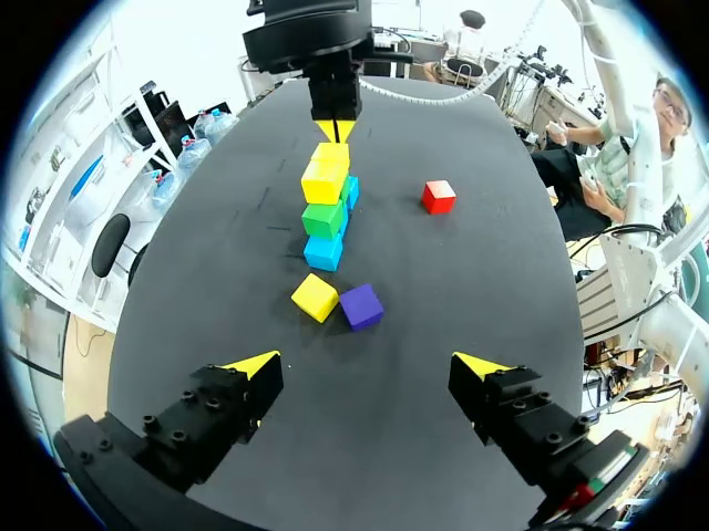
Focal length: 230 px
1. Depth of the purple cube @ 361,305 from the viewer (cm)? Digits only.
20.0
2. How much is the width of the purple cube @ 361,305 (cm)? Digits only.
3.2
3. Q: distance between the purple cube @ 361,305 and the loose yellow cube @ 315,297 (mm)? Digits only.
42
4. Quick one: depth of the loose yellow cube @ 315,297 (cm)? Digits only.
20.4
